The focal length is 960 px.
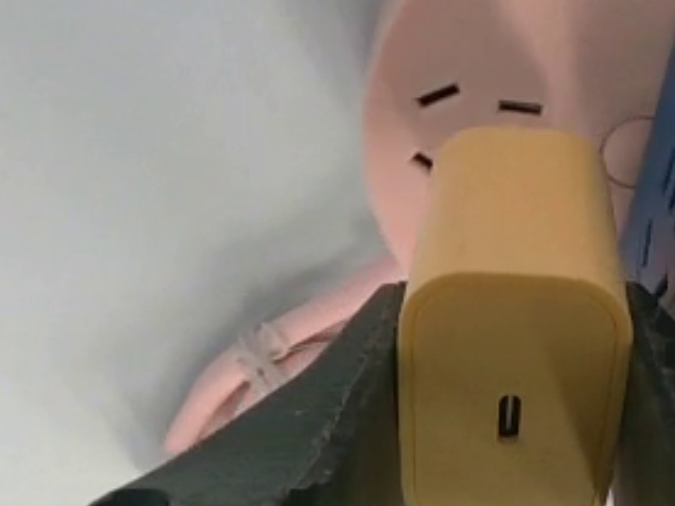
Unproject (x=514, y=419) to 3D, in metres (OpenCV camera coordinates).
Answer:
(0.023, 0.021, 0.120)

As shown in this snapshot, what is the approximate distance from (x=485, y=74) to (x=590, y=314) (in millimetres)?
68

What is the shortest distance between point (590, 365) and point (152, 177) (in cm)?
12.1

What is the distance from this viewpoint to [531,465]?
123 millimetres

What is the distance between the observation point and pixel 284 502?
2.94 inches

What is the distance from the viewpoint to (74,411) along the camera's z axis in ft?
0.79

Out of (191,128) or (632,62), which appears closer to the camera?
(632,62)

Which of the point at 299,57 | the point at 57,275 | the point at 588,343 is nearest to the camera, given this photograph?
the point at 588,343

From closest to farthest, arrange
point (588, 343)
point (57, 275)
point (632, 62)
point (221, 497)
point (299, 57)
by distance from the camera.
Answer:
point (221, 497) < point (588, 343) < point (632, 62) < point (299, 57) < point (57, 275)

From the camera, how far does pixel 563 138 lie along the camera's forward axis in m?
0.15

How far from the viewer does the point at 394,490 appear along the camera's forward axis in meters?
0.12

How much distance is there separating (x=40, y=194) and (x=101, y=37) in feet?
0.12

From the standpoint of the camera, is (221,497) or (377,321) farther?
(377,321)

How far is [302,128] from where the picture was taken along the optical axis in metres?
0.20

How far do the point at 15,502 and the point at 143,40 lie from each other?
0.13 m

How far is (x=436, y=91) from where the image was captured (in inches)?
6.78

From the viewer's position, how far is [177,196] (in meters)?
0.21

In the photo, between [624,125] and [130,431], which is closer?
[624,125]

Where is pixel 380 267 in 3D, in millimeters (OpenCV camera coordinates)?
(10, 3, 210)

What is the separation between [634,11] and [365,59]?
56 mm

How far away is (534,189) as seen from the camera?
134 millimetres

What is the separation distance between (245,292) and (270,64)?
2.03 inches

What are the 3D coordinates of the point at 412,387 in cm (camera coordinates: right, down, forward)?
(1.0, 1.7, 12.1)
